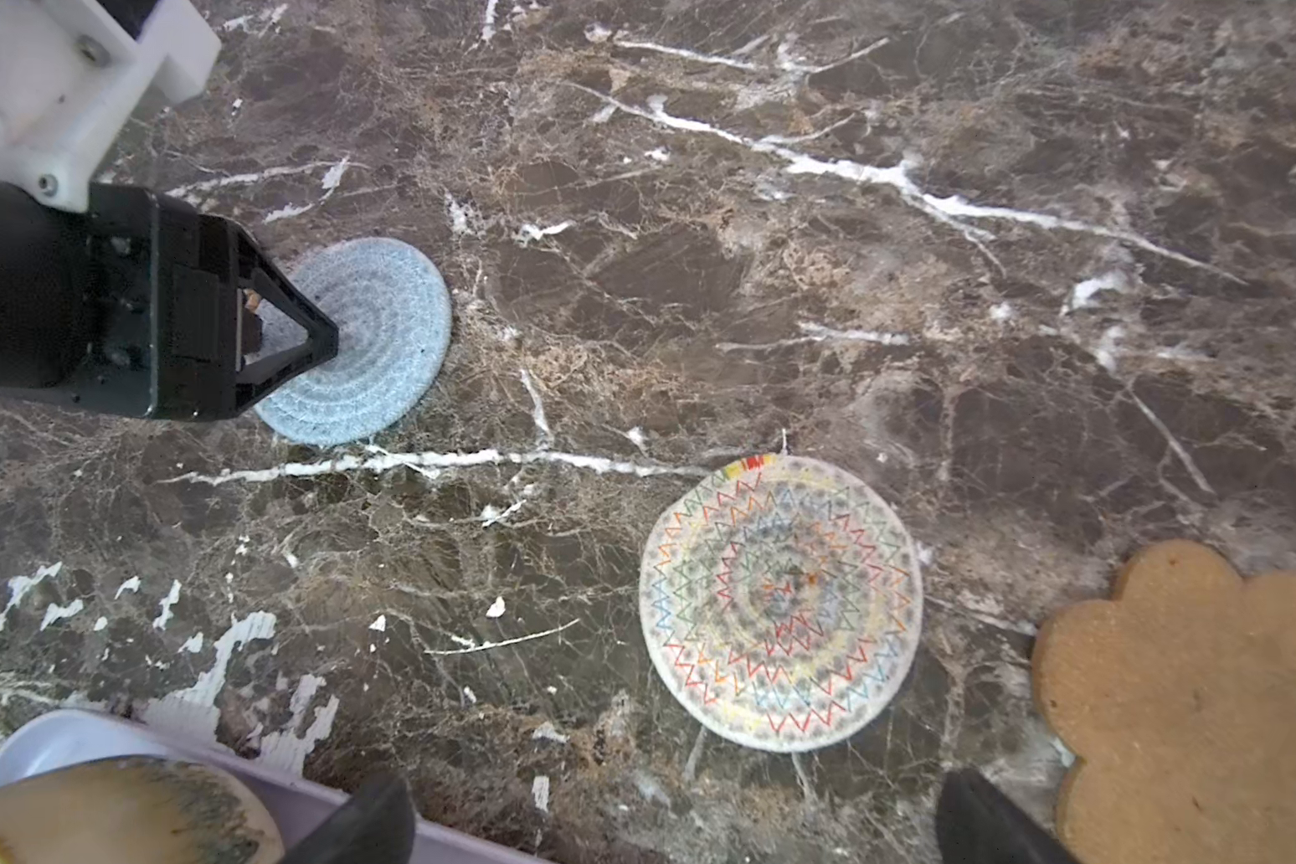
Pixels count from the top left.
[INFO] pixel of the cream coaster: (x=782, y=600)
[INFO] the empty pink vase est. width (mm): not in frame
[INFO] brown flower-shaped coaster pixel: (x=1238, y=743)
